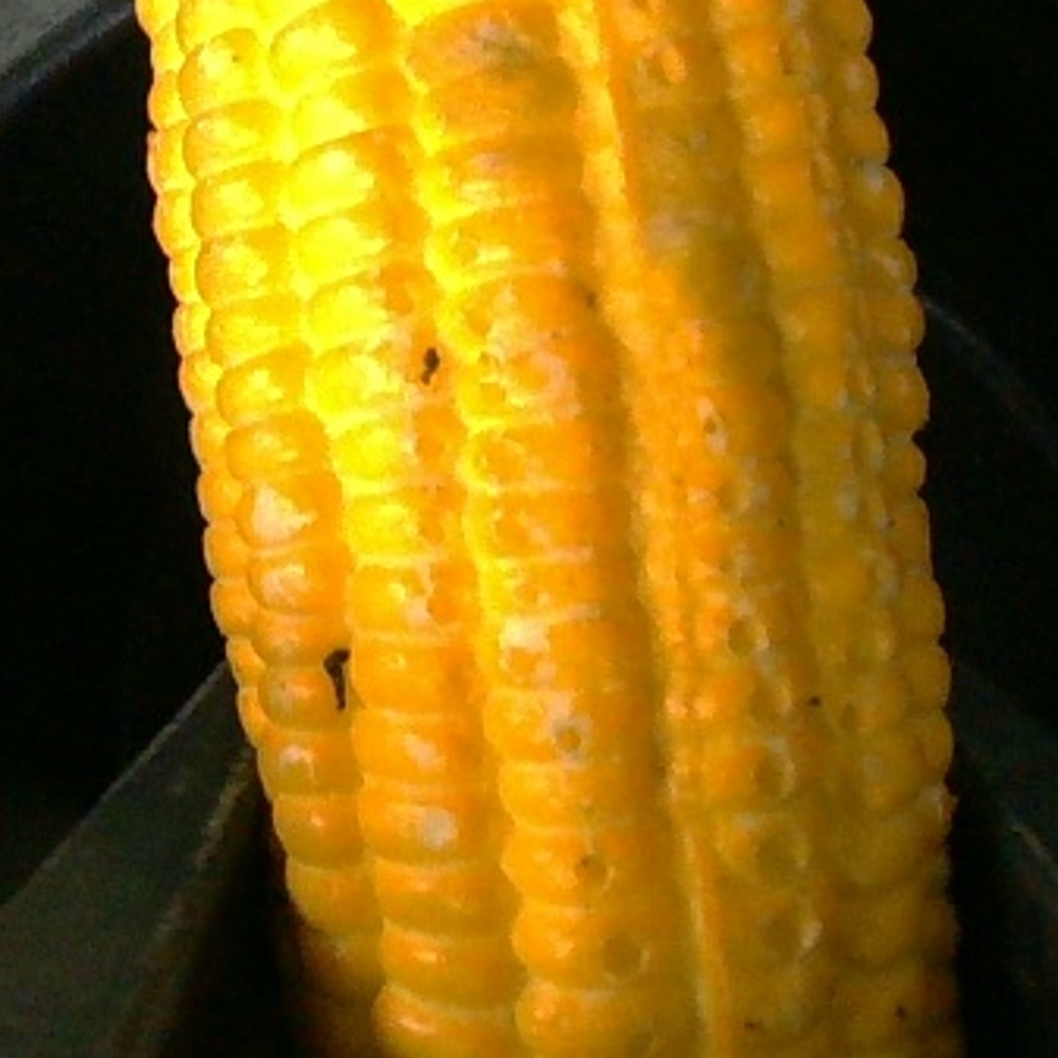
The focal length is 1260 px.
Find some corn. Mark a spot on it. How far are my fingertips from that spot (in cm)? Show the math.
Where the fingertips would meet: pixel (573, 628), depth ≈ 10.0 cm
Corn: pixel (547, 331), depth ≈ 6.5 cm
Ahead = object depth − fingertip depth = 6.5 − 10.0 = -3.5 cm
Right of the fingertips ≈ -0.4 cm
Down from the fingertips ≈ -2.3 cm
Straight-line distance = √(ahead² + right² + down²) = √((-3.5)² + (-0.4)² + (-2.3)²) = 4.2 cm
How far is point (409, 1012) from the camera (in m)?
0.066
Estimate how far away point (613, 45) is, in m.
0.067
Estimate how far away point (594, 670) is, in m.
0.064
